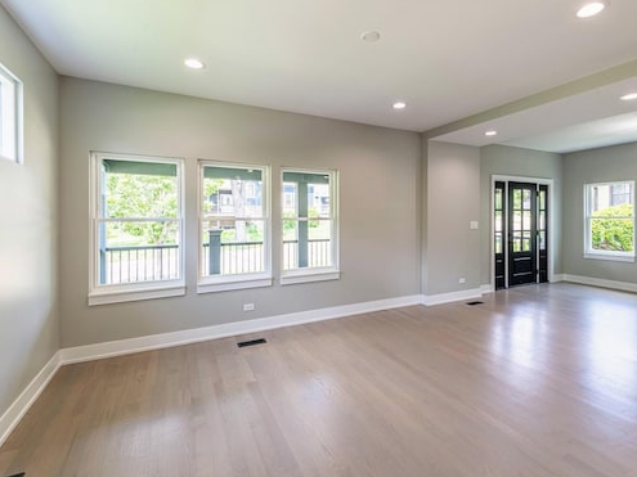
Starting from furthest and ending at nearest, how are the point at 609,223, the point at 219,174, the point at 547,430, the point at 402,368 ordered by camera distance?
the point at 609,223 > the point at 219,174 > the point at 402,368 > the point at 547,430

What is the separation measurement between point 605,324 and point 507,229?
2.59m

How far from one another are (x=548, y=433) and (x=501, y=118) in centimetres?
340

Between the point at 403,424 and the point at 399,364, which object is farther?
the point at 399,364

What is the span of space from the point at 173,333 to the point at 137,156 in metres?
1.98

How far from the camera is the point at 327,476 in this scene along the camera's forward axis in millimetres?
1848

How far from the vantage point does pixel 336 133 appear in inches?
183

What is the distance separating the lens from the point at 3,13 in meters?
2.35

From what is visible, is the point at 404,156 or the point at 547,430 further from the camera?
the point at 404,156

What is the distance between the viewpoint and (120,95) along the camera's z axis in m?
3.60

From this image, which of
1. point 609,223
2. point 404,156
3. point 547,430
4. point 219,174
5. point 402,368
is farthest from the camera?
point 609,223

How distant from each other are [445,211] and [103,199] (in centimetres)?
469

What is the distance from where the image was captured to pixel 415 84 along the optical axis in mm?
3329

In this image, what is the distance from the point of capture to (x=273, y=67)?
3.07m

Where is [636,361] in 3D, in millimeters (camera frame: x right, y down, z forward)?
(3066, 1188, 2975)

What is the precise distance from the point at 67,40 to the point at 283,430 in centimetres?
335

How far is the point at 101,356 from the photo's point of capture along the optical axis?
11.8 ft

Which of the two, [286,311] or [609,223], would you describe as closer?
[286,311]

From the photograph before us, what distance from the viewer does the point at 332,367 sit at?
10.5 ft

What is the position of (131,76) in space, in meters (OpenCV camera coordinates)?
(-1.80, -1.59, 3.38)

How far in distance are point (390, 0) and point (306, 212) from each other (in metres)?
2.91

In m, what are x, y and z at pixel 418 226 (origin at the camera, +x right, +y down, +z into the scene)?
(1.68, -0.20, 5.37)

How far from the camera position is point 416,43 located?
8.34ft
